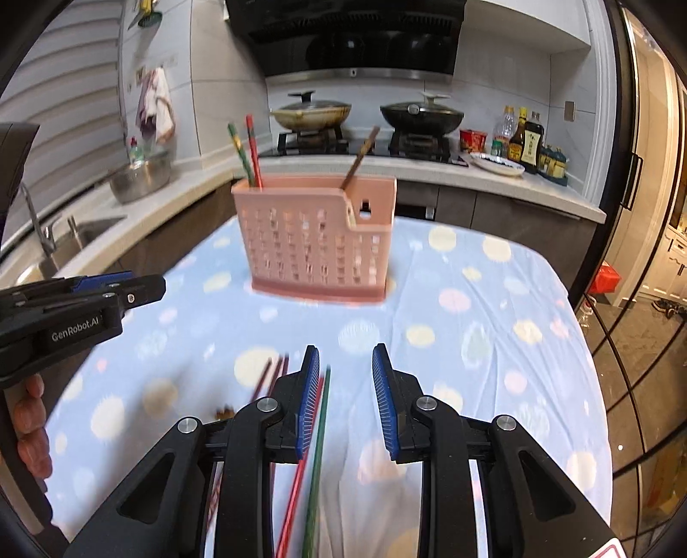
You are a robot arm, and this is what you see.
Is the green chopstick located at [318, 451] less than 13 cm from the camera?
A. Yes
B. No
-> B
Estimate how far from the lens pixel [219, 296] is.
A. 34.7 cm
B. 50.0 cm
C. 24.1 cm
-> A
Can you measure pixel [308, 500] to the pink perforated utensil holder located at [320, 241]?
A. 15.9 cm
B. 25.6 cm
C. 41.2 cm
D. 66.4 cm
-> B
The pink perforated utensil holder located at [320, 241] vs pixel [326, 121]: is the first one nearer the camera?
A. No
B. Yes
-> B
